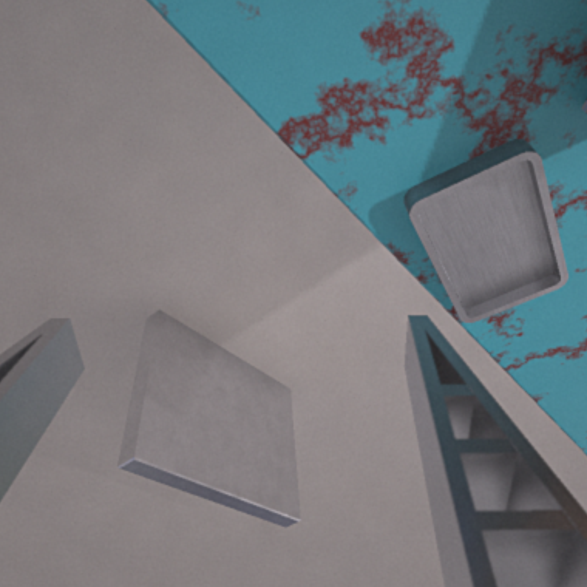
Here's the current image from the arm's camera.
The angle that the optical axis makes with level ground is 44 degrees.
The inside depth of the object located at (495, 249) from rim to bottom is 0.8 cm.
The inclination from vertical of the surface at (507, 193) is 90 degrees.
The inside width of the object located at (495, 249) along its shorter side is 5.7 cm.
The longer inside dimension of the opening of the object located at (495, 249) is 9.6 cm.
